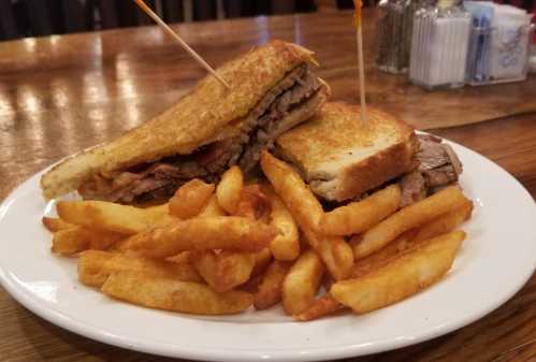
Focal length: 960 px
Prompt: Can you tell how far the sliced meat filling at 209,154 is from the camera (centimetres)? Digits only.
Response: 57.6

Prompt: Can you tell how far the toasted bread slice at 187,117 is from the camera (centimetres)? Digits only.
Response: 57.7

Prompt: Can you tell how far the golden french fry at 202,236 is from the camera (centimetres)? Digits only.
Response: 42.9

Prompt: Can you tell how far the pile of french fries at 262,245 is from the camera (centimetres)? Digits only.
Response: 43.3

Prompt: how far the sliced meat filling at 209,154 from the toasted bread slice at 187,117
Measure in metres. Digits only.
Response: 0.026

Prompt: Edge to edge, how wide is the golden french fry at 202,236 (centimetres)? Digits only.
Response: 1.5

